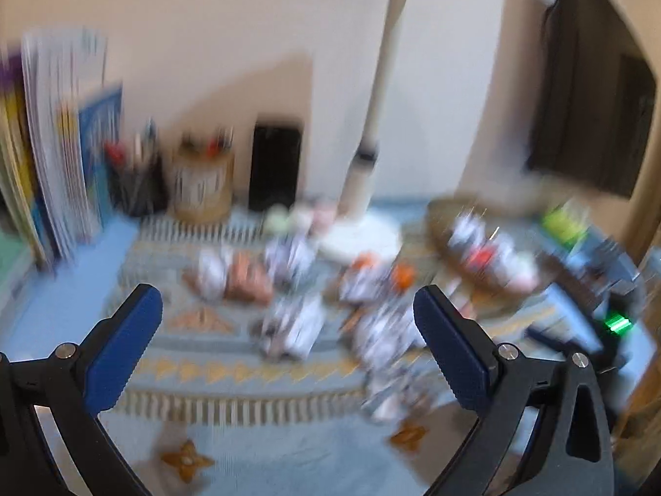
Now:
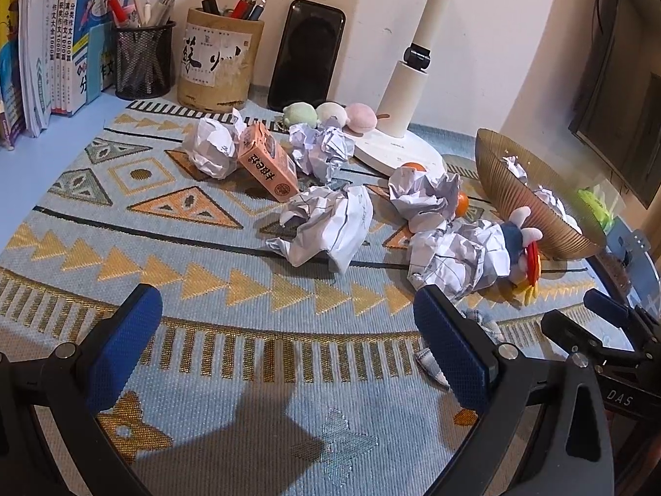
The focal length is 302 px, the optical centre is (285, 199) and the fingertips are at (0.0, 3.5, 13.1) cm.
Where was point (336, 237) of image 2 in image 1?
[295, 341]
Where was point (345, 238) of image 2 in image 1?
[302, 339]
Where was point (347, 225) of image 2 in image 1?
[302, 331]
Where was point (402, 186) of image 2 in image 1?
[349, 286]
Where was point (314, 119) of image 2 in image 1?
[285, 229]
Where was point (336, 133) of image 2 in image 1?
[300, 245]
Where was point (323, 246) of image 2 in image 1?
[286, 348]
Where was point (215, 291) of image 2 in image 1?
[227, 376]
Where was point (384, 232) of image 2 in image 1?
[339, 319]
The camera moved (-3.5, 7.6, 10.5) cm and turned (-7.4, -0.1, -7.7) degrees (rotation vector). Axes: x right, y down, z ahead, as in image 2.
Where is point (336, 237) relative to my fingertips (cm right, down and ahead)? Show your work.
Match in image 1: (295, 341)
Lens distortion: too large to triangulate
Depth ≈ 17.2 cm
Right of the camera = (x − centre x) × depth ÷ focal length = (336 − 285) × 17.2 ÷ 302 = 2.9 cm
Down from the camera = (y − centre y) × depth ÷ focal length = (237 − 199) × 17.2 ÷ 302 = 2.2 cm
From the fingertips = (right, down, depth) − fingertips = (2.9, 2.2, 17.2) − (0.0, 3.5, 13.1) = (2.9, -1.3, 4.1) cm
Between the fingers? no
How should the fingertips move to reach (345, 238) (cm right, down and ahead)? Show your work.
Match in image 1: (302, 339)
Lens distortion: small
Without the rotation = (302, 339) rotated by (7.4, 0.1, 7.7) degrees = (286, 295)
Disparity in x = 286 − 345 = -59 px
Pixels from centre = 286 − 285 = 1 px
Depth = (focal length × move right − pixels from centre × move ahead) ÷ disparity = (302 × (-3.5) − 1 × 10.5) ÷ (-59) = (-1057 − 10.5) ÷ (-59) = -1067.5 ÷ (-59) = 18.1 cm
Right of the camera = (x − centre x) × depth ÷ focal length = (345 − 285) × 18.1 ÷ 302 = 3.6 cm
Down from the camera = (y − centre y) × depth ÷ focal length = (238 − 199) × 18.1 ÷ 302 = 2.3 cm
From the fingertips = (right, down, depth) − fingertips = (3.6, 2.3, 18.1) − (0.0, 3.5, 13.1) = (3.6, -1.2, 5.0) cm
Between the fingers? no
